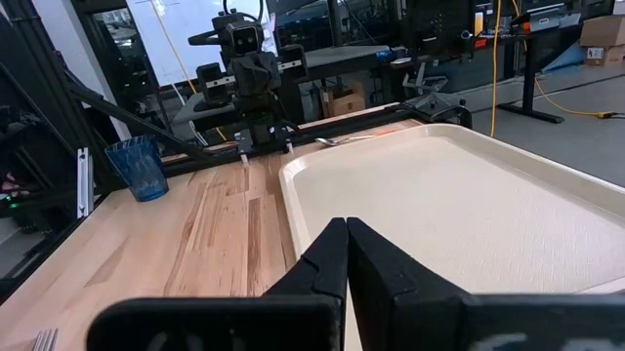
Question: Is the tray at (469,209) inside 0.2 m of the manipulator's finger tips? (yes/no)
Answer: no

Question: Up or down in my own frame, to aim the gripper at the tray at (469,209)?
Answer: down

